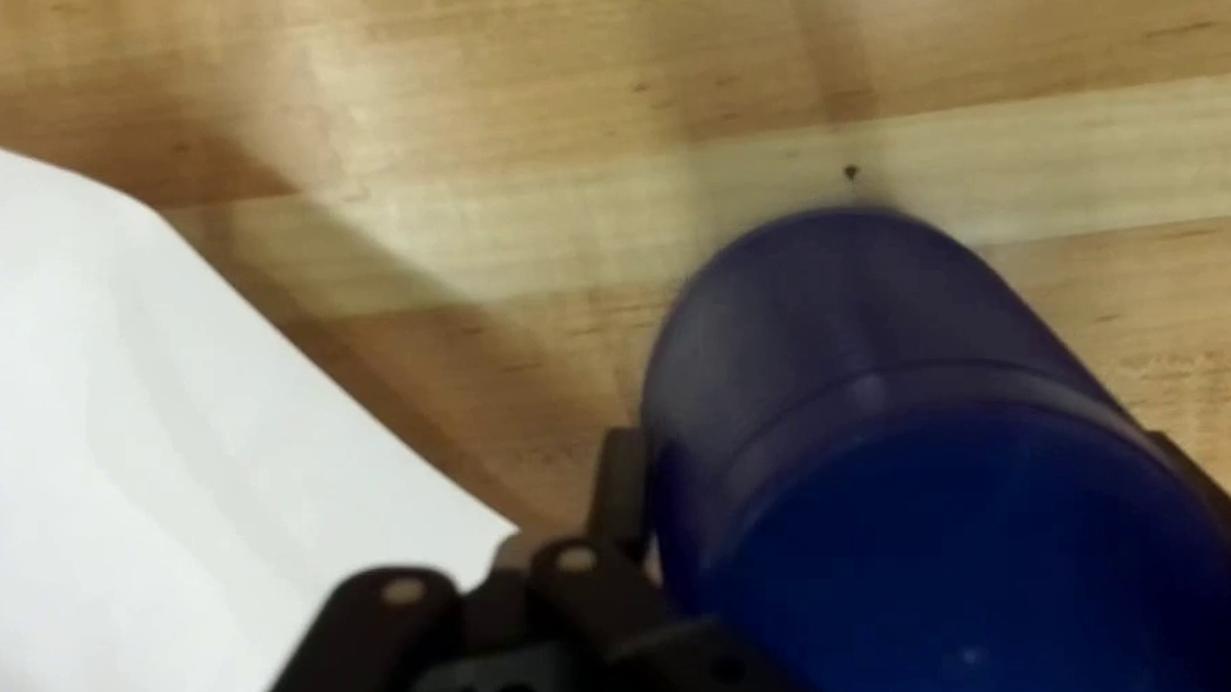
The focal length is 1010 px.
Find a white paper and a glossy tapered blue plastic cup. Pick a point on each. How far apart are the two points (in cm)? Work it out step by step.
White paper: at (113, 488), depth ≈ 22.5 cm
Glossy tapered blue plastic cup: at (928, 519), depth ≈ 11.5 cm
Offset in the image plane ≈ 15.7 cm
Depth offset = 22.5 - 11.5 = 11.0 cm
Distance = √(offset in the image plane² + depth offset²) = √(15.7² + 11.0²) = 19.2 cm
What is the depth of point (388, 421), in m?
0.216
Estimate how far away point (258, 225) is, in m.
0.207
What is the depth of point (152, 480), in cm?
22.3
